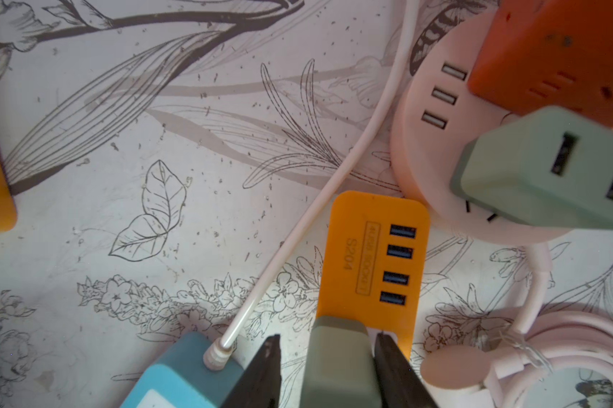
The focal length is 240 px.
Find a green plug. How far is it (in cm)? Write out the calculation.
Location: (339, 374)
Edges: (304, 373), (377, 382)
Size in pixels = sqrt((377 - 304)^2 + (382 - 373)^2) = 74 px
True size: about 2.4 cm
Depth = focal length * true size / size in pixels = 240 * 2.4 / 74 = 7.8 cm
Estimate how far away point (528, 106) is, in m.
0.108
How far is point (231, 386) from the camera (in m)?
0.140
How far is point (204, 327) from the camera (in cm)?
15.5
